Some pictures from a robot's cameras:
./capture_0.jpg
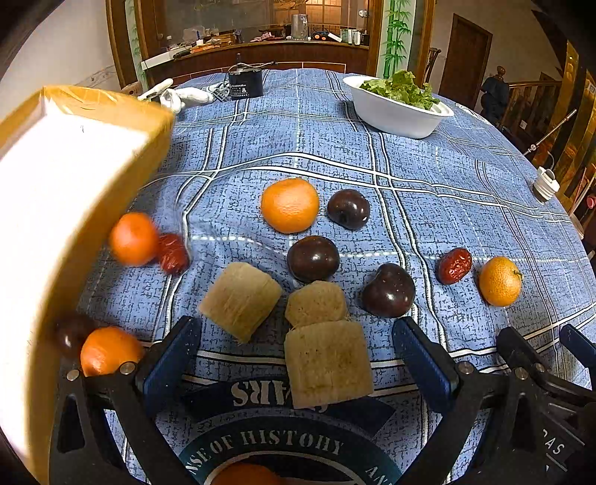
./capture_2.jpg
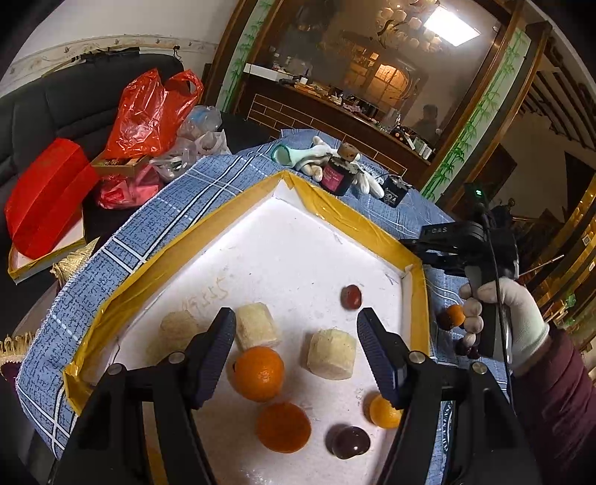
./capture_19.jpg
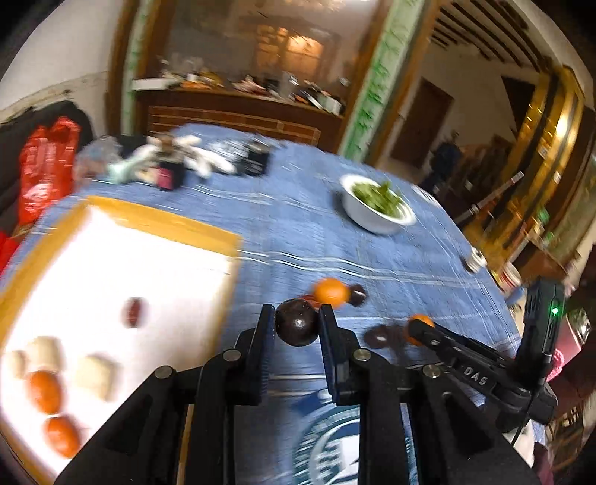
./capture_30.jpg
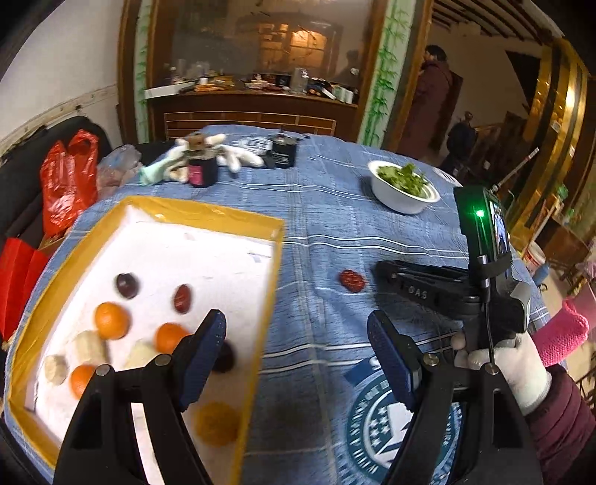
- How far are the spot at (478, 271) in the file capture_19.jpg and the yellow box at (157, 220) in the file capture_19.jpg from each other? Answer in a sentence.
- Going straight from the spot at (478, 271) in the file capture_19.jpg to the yellow box at (157, 220) in the file capture_19.jpg covers 621 mm.
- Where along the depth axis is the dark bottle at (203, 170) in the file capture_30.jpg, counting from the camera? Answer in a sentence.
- The dark bottle at (203, 170) in the file capture_30.jpg lies at roughly 334 mm from the camera.
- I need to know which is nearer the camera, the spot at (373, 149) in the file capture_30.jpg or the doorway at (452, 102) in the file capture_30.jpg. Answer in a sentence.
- Of the spot at (373, 149) in the file capture_30.jpg and the doorway at (452, 102) in the file capture_30.jpg, the camera is closer to the spot at (373, 149) in the file capture_30.jpg.
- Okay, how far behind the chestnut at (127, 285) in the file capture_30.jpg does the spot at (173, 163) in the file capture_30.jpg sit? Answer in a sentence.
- Measured from the camera, the spot at (173, 163) in the file capture_30.jpg sits behind the chestnut at (127, 285) in the file capture_30.jpg by 154 mm.
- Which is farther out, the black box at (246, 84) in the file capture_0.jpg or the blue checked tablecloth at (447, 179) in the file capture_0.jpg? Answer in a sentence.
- Of the black box at (246, 84) in the file capture_0.jpg and the blue checked tablecloth at (447, 179) in the file capture_0.jpg, the camera is farther from the black box.
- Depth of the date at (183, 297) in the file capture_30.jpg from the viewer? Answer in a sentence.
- The image puts the date at (183, 297) in the file capture_30.jpg at a depth of 188 mm.
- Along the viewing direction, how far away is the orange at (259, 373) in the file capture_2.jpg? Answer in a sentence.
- The distance between the camera and the orange at (259, 373) in the file capture_2.jpg comes out to 118 mm.
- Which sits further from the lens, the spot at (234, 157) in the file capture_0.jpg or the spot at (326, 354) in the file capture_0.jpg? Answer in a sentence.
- For the spot at (326, 354) in the file capture_0.jpg versus the spot at (234, 157) in the file capture_0.jpg, the deeper object is the spot at (234, 157) in the file capture_0.jpg.
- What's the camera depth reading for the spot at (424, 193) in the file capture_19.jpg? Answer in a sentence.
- The distance from the camera to the spot at (424, 193) in the file capture_19.jpg is 679 mm.
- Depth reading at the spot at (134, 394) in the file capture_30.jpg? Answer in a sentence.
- The spot at (134, 394) in the file capture_30.jpg lies at roughly 56 mm from the camera.
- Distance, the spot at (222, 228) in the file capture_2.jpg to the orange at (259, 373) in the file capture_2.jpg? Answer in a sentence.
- The actual distance between the spot at (222, 228) in the file capture_2.jpg and the orange at (259, 373) in the file capture_2.jpg is close to 140 mm.
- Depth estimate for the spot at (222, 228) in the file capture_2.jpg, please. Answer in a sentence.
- From the lens, the spot at (222, 228) in the file capture_2.jpg is about 211 mm away.
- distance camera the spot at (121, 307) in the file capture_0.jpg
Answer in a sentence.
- The spot at (121, 307) in the file capture_0.jpg has a depth from the camera of 110 mm.
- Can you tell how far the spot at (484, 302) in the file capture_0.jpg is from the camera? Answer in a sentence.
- Along the camera's viewing axis, the spot at (484, 302) in the file capture_0.jpg is 112 mm out.
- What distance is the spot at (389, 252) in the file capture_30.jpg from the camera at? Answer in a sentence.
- From the lens, the spot at (389, 252) in the file capture_30.jpg is about 298 mm away.
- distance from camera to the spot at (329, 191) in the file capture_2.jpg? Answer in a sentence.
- In camera coordinates, the spot at (329, 191) in the file capture_2.jpg has a depth of 396 mm.
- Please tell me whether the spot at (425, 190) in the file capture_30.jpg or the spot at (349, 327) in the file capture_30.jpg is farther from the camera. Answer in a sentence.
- Seen from the camera, of the spot at (425, 190) in the file capture_30.jpg and the spot at (349, 327) in the file capture_30.jpg the further one is the spot at (425, 190) in the file capture_30.jpg.
